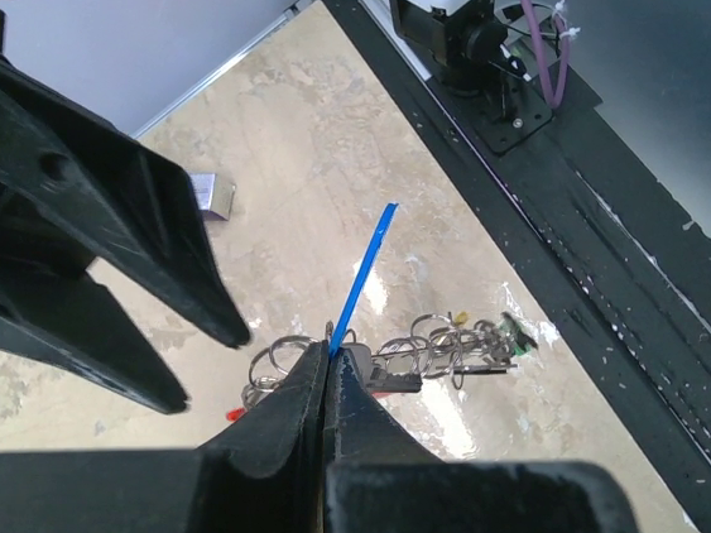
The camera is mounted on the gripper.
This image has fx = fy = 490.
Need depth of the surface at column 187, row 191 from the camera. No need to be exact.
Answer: 0.19 metres.
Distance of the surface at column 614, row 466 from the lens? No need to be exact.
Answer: 0.42 metres.
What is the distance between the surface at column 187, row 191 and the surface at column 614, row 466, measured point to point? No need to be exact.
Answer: 0.42 metres.
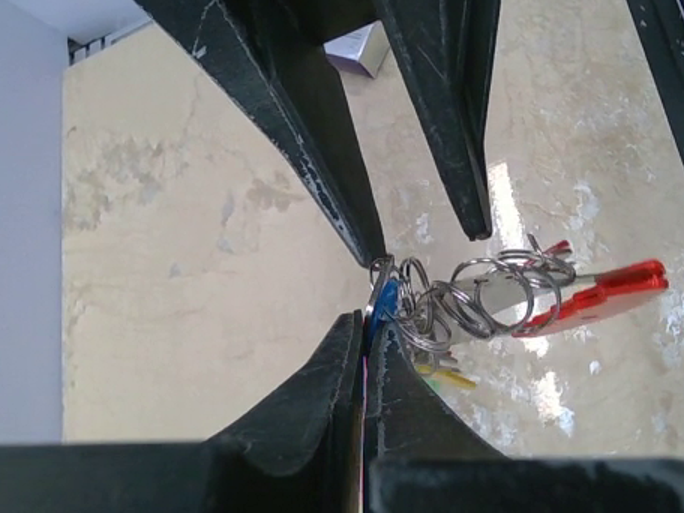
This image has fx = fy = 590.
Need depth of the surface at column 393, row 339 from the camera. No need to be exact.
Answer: 0.13 metres.
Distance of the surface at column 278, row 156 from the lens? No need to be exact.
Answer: 0.64 metres.
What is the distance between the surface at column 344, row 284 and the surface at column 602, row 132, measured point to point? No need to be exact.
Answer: 0.27 metres.
